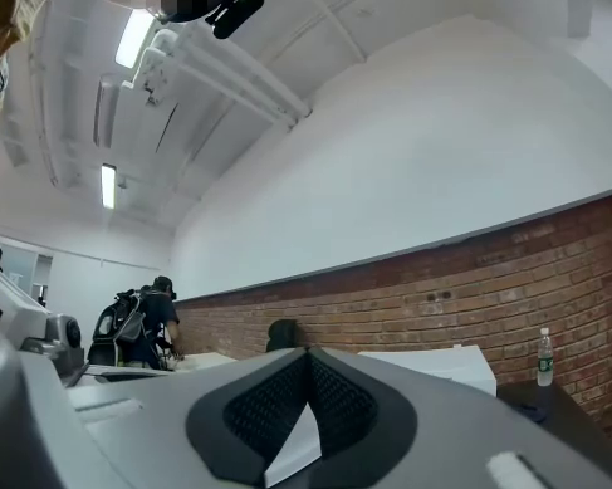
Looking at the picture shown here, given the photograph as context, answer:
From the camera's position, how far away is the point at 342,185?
1101 mm

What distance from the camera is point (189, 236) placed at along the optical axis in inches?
123.39

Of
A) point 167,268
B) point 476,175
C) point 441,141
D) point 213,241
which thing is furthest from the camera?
point 167,268

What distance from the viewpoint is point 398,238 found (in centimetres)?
81.3

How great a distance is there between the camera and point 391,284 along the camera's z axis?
91.0cm

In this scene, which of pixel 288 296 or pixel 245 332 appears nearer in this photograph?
pixel 288 296

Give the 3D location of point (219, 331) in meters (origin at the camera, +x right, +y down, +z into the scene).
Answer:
(-1.035, 1.016, 2.006)

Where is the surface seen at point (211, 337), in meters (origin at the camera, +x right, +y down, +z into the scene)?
(-1.213, 1.173, 2.120)

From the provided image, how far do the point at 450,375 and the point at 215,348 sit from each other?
2425mm

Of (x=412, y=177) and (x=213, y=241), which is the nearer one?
(x=412, y=177)

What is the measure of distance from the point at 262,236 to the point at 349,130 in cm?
102.9

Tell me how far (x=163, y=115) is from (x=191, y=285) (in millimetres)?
2266

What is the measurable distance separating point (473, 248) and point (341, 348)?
0.873m

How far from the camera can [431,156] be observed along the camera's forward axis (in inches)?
30.53

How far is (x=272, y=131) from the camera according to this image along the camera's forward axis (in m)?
1.903

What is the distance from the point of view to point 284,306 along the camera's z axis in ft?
4.561

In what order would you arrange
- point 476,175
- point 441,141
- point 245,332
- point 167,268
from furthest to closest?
point 167,268 > point 245,332 > point 441,141 > point 476,175

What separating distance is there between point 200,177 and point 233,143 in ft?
3.032

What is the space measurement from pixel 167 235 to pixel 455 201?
5298 mm

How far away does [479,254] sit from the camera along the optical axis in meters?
0.663

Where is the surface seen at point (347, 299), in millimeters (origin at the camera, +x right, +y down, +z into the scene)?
(242, 322, 1059)

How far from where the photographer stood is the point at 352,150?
1109mm

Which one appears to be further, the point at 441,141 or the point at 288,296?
the point at 288,296
